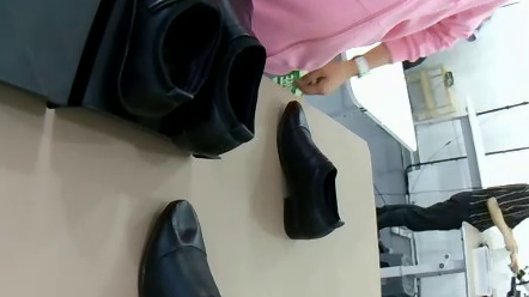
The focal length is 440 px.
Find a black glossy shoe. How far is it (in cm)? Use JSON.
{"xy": [310, 171], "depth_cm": 76.7}
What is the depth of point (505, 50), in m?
3.882
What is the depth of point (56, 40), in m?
0.388
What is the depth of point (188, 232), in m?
0.551
